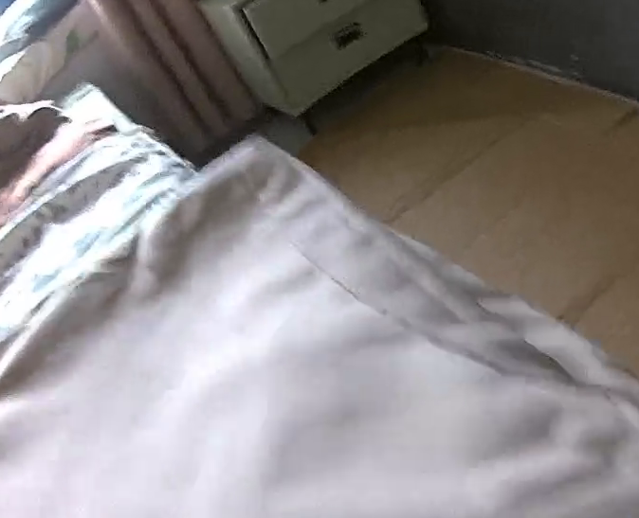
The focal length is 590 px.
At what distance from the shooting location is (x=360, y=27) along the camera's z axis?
4.587ft

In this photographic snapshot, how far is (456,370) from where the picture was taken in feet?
0.638

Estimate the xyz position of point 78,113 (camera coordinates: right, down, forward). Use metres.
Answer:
(-0.539, -0.331, 1.179)

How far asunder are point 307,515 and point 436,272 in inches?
4.60

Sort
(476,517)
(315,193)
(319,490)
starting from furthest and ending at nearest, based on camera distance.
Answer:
(315,193) → (319,490) → (476,517)

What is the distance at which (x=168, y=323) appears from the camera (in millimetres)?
300

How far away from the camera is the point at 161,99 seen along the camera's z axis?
154.8cm

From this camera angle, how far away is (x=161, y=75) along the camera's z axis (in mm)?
1521

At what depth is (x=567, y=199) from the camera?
94.6cm

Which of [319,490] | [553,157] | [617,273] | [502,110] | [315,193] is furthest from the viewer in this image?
[502,110]

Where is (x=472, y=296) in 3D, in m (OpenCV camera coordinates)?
(0.063, 0.016, 0.238)

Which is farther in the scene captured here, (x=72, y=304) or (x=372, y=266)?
(x=72, y=304)

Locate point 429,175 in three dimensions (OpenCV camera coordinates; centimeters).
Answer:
(21.6, -17.1, 116.9)

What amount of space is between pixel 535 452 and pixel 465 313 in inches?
2.68

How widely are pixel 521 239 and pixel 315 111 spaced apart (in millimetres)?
797

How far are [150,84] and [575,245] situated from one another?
1.188 metres

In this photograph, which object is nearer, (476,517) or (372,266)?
(476,517)

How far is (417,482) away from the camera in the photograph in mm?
168

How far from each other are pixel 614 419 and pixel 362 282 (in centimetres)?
12.1

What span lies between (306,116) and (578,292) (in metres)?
0.945

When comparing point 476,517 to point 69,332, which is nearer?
point 476,517

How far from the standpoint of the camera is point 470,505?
0.154 m

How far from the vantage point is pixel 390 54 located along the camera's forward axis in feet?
5.109
